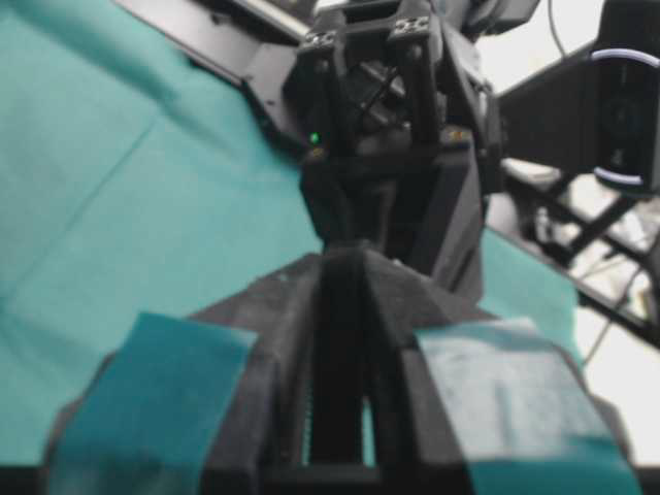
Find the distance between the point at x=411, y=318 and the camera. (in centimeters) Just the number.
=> 10.0
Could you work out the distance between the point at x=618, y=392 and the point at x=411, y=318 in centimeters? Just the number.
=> 66.3
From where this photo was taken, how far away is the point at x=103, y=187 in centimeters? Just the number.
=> 51.2
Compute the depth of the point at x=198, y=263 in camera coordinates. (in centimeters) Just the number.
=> 51.0
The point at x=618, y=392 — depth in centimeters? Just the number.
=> 68.1
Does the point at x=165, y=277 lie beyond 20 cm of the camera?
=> Yes.
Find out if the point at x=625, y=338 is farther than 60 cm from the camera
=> Yes.
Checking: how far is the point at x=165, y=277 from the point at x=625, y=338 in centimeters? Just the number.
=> 54.2
